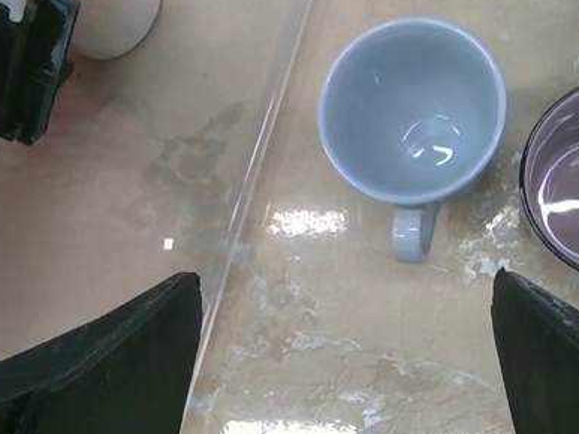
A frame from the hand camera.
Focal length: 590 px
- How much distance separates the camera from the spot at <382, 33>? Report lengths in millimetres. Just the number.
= 269
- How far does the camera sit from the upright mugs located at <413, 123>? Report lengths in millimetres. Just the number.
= 324
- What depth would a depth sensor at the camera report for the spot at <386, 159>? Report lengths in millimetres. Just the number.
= 309
